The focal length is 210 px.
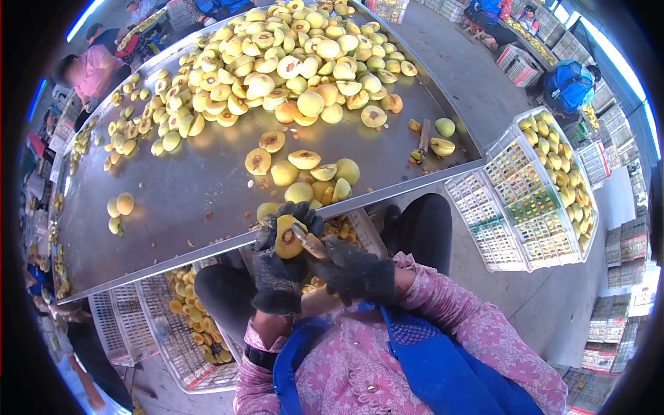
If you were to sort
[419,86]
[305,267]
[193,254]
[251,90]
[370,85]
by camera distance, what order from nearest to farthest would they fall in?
1. [305,267]
2. [193,254]
3. [251,90]
4. [370,85]
5. [419,86]

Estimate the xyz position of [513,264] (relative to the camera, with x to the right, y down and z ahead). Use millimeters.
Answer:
(705, 213, 640)

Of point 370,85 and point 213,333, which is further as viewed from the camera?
point 213,333

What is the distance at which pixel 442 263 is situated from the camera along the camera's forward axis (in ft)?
1.348

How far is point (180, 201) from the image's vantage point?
42.7 cm

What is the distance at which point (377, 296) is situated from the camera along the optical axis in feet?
0.875

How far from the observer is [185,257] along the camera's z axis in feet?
1.168

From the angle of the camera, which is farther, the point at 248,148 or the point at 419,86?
the point at 419,86

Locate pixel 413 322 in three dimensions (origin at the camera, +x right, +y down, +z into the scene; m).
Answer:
(0.097, 0.149, 0.250)

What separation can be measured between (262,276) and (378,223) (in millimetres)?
634

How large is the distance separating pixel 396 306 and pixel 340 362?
0.118 m

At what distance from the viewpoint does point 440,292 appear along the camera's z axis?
0.917 feet

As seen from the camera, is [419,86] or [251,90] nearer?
[251,90]

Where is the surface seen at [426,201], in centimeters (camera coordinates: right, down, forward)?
(17.6, -2.5, 41.5)

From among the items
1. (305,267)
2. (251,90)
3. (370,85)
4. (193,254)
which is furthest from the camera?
(370,85)

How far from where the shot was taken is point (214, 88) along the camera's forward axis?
0.406 metres

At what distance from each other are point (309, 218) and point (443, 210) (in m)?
0.278

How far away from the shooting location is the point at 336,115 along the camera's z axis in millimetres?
481

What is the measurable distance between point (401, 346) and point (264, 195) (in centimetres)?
38.9

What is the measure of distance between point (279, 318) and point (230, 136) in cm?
47.4

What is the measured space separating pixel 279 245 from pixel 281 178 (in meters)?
0.182

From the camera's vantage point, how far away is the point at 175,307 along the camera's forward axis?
24.25 inches

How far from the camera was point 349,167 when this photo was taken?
1.461 feet
